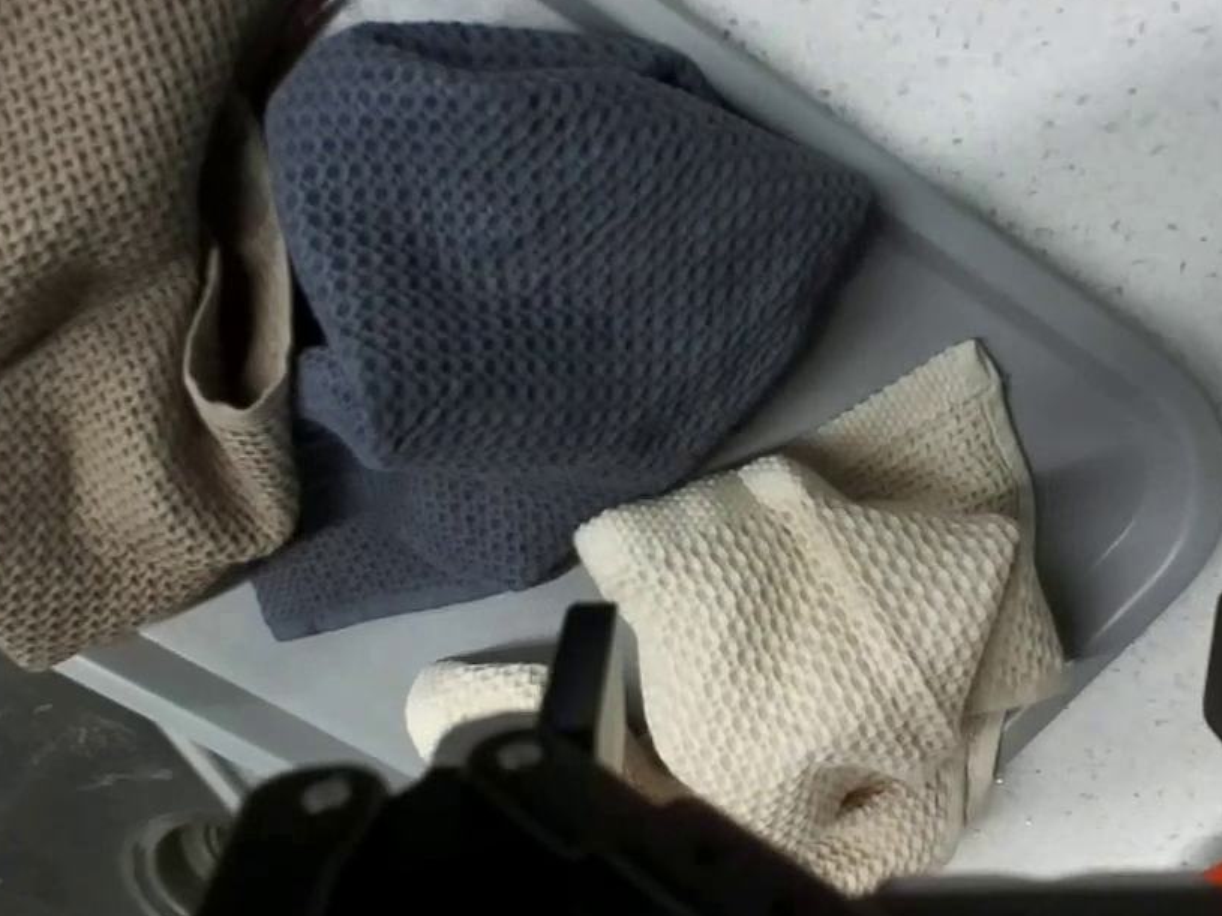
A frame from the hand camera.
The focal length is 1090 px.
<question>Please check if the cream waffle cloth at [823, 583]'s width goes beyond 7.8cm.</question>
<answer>Yes</answer>
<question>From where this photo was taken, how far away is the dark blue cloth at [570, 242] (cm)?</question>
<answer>Depth: 27cm.</answer>
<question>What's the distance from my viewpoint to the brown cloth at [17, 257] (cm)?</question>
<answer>Looks like 28cm.</answer>
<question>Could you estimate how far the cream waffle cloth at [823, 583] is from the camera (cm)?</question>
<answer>Depth: 31cm.</answer>
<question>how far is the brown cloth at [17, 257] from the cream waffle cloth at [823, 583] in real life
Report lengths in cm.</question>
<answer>Close to 23cm.</answer>
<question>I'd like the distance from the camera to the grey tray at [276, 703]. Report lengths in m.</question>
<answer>The camera is 0.41m from the grey tray at [276, 703].</answer>
